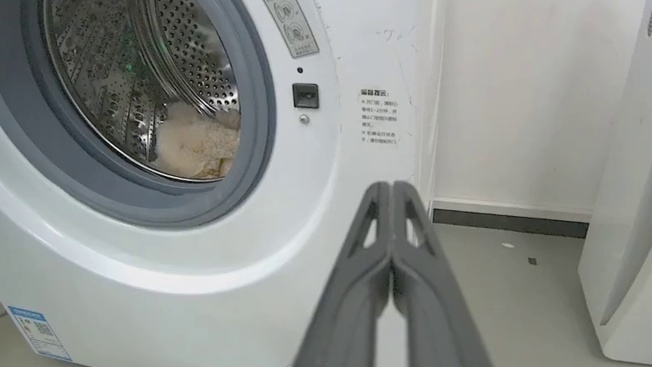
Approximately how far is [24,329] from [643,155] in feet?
3.10

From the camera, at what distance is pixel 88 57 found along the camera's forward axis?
0.57 m

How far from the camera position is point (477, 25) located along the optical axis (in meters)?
0.74

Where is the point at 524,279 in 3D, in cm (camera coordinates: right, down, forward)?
(41.1, 20.0, 80.5)

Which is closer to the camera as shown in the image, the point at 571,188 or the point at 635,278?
the point at 635,278

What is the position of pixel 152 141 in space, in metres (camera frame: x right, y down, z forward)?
(-0.250, -0.063, 0.642)

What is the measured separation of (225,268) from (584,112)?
2.333 feet

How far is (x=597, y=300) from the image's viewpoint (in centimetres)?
63.9

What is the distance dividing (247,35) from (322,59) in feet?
0.22

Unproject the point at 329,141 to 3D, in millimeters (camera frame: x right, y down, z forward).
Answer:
(5, -39, 378)

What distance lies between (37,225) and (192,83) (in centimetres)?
27.7

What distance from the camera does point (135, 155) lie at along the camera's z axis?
60.7 cm

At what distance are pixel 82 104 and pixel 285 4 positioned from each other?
382 mm

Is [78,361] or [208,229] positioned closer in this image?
[208,229]

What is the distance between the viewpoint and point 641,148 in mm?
497

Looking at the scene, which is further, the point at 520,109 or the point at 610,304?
the point at 520,109

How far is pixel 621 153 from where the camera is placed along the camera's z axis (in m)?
0.56

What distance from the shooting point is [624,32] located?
2.144 feet

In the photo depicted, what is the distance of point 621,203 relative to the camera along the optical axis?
1.832ft

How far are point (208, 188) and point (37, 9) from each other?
10.82 inches

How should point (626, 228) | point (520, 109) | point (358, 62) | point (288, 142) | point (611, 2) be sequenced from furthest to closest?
point (520, 109) > point (611, 2) > point (626, 228) > point (288, 142) > point (358, 62)

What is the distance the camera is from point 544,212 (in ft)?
2.90

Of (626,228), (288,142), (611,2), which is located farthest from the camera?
(611,2)
